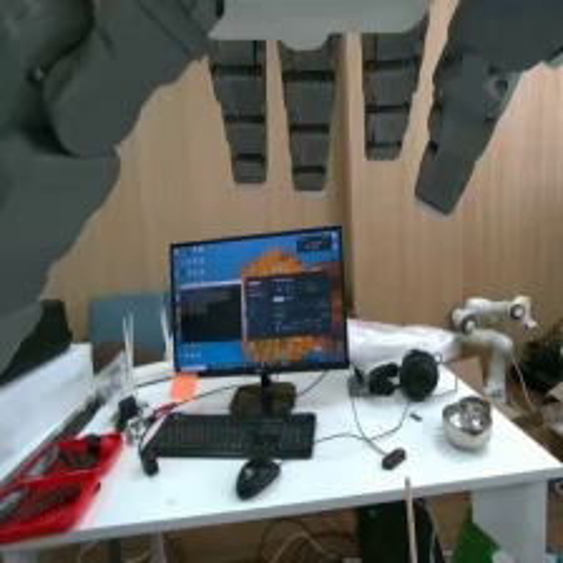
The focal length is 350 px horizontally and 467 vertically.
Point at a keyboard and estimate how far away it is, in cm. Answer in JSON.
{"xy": [277, 436], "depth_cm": 88.1}
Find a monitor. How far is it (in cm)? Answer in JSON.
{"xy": [260, 302], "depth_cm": 105.6}
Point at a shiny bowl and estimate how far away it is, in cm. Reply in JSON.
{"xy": [468, 423], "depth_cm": 79.7}
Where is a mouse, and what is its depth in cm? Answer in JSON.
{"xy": [257, 473], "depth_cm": 73.2}
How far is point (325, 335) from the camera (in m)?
1.032
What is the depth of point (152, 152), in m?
2.647
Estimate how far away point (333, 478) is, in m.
0.749
